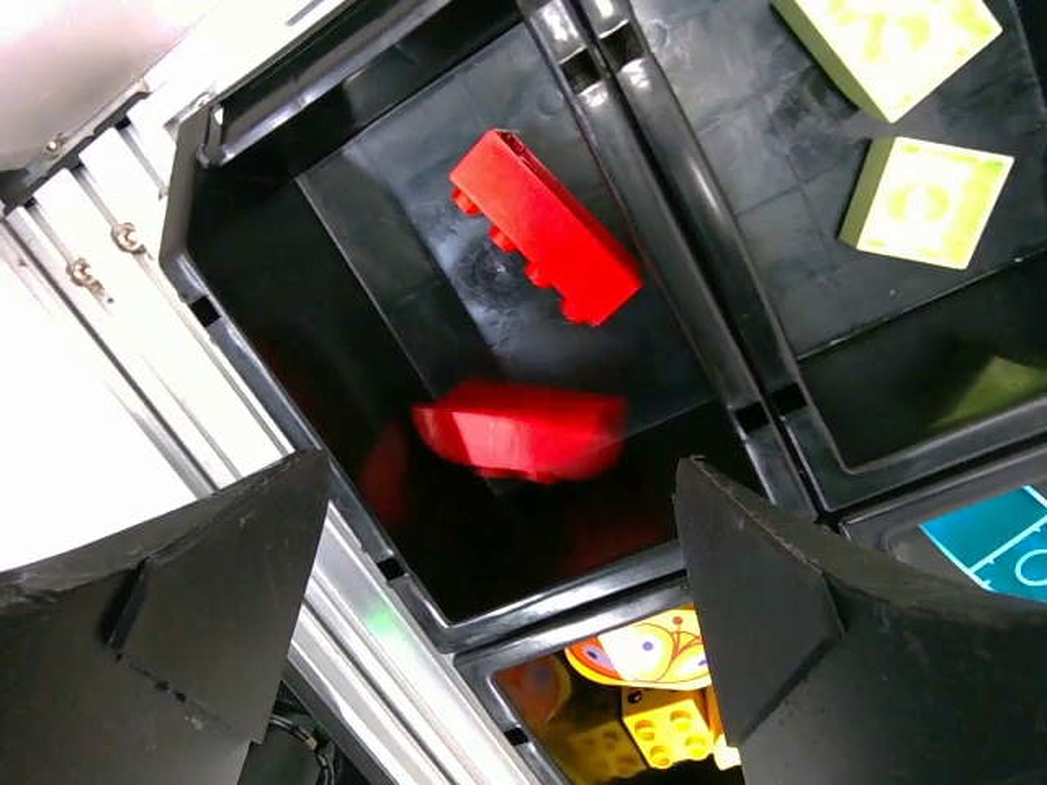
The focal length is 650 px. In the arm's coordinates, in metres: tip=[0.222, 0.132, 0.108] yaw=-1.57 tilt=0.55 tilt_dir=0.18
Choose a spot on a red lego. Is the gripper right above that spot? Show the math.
Red lego: at (576, 257)
Going straight down, the gripper lands at: (537, 356)
Error right in the picture: about 0.014 m
Error up in the picture: about 0.042 m
Picture right, in the arm's axes = (cos(yaw), sin(yaw)) = (cos(-1.57), sin(-1.57)) = (0.001, -1.000)
Picture up, in the arm's axes = (-sin(yaw), cos(yaw)) = (1.000, 0.001)
Move = error right * picture right + error up * picture up = 0.014 * (0.001, -1.000) + 0.042 * (1.000, 0.001) = (0.042, -0.014) m
Goal = tip + move = (0.222, 0.132) + (0.042, -0.014) = (0.264, 0.118) m
Length of the move = sqrt(0.042^2 + (-0.014)^2) = 0.044 m
Lined up (within 0.02 m)? 0.044 >= 0.02, so no
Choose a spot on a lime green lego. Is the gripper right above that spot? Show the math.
Lime green lego: at (925, 197)
Going straight down, the gripper lands at: (537, 356)
Error right in the picture: about 0.113 m
Error up in the picture: about 0.060 m
Picture right, in the arm's axes = (cos(yaw), sin(yaw)) = (cos(-1.57), sin(-1.57)) = (0.001, -1.000)
Picture up, in the arm's axes = (-sin(yaw), cos(yaw)) = (1.000, 0.001)
Move = error right * picture right + error up * picture up = 0.113 * (0.001, -1.000) + 0.060 * (1.000, 0.001) = (0.060, -0.113) m
Goal = tip + move = (0.222, 0.132) + (0.060, -0.113) = (0.282, 0.019) m
Length of the move = sqrt(0.060^2 + (-0.113)^2) = 0.128 m
Lined up (within 0.02 m)? 0.128 >= 0.02, so no
